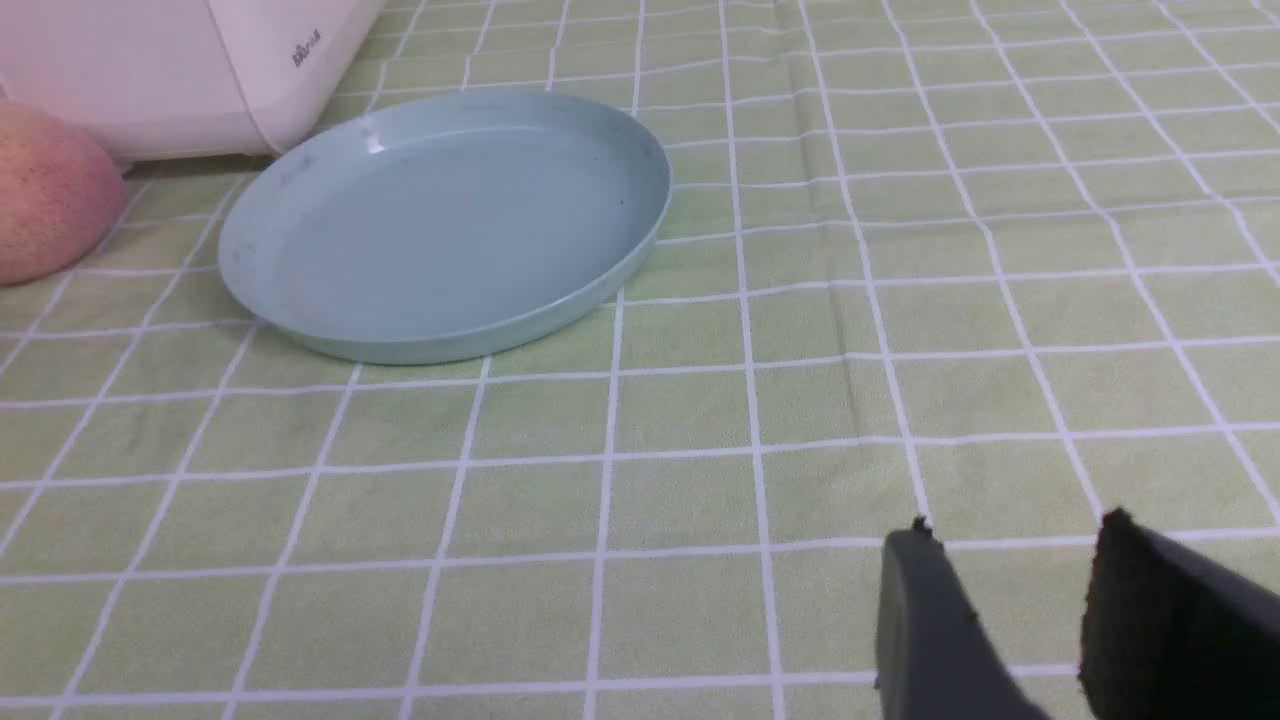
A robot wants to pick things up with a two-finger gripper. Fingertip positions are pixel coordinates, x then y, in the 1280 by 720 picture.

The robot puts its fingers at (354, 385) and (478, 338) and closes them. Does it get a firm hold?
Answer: No

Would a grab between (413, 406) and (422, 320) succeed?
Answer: Yes

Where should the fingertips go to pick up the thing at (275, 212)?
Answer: [[330, 387], [359, 333]]

